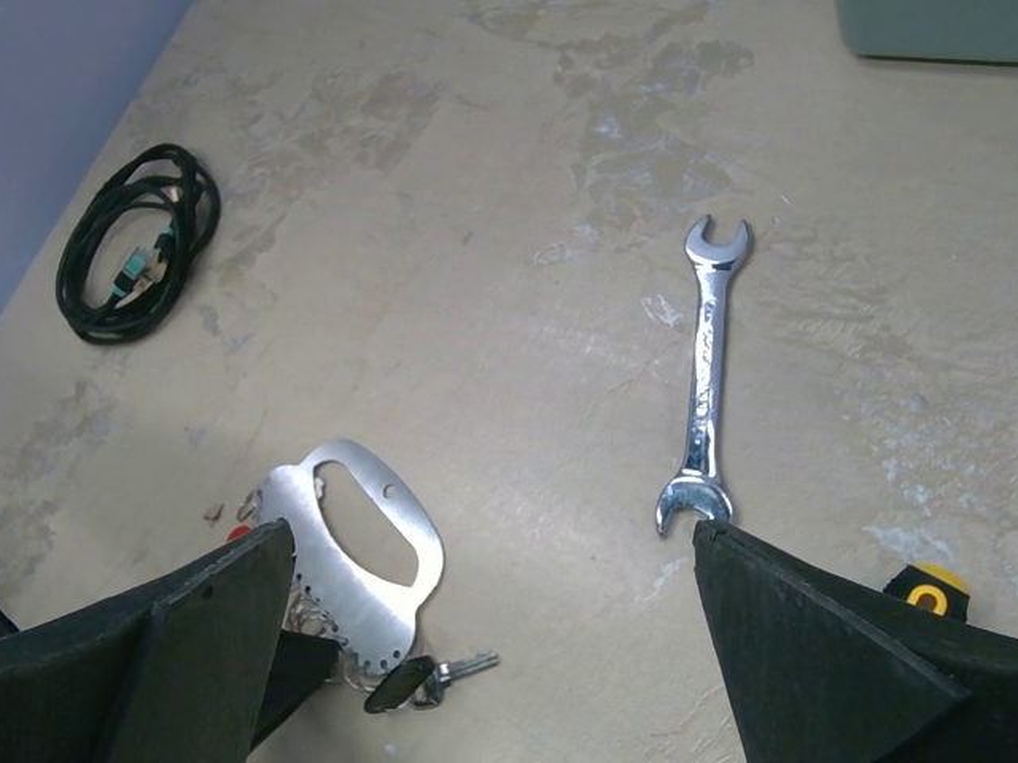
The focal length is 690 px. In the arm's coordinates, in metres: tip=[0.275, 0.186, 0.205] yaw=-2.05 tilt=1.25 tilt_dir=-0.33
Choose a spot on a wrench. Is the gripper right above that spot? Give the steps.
Wrench: pixel (694, 491)
Going straight down, the gripper lands at: (682, 602)
Offset right in the image ~ 0.012 m
Offset up in the image ~ 0.048 m
Image right, in the arm's axes = (cos(yaw), sin(yaw)) = (cos(-2.05), sin(-2.05)) = (-0.461, -0.887)
Image up, in the arm's axes = (-sin(yaw), cos(yaw)) = (0.887, -0.461)
Move = offset right * image right + offset up * image up = 0.012 * (-0.461, -0.887) + 0.048 * (0.887, -0.461) = (0.037, -0.033) m
New position = tip + move = (0.275, 0.186) + (0.037, -0.033) = (0.312, 0.153) m
Distance to move = sqrt(0.037**2 + (-0.033)**2) = 0.050 m
Lined up (within 0.02 m)? 0.050 >= 0.02, so no
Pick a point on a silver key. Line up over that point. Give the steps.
Silver key: pixel (449, 671)
Going straight down, the gripper lands at: (682, 602)
Offset right in the image ~ -0.117 m
Offset up in the image ~ -0.027 m
Image right, in the arm's axes = (cos(yaw), sin(yaw)) = (cos(-2.05), sin(-2.05)) = (-0.461, -0.887)
Image up, in the arm's axes = (-sin(yaw), cos(yaw)) = (0.887, -0.461)
Move = offset right * image right + offset up * image up = -0.117 * (-0.461, -0.887) + (-0.027) * (0.887, -0.461) = (0.030, 0.116) m
New position = tip + move = (0.275, 0.186) + (0.030, 0.116) = (0.305, 0.302) m
Distance to move = sqrt(0.030**2 + 0.116**2) = 0.120 m
Lined up before moving (within 0.02 m)? 0.120 >= 0.02, so no
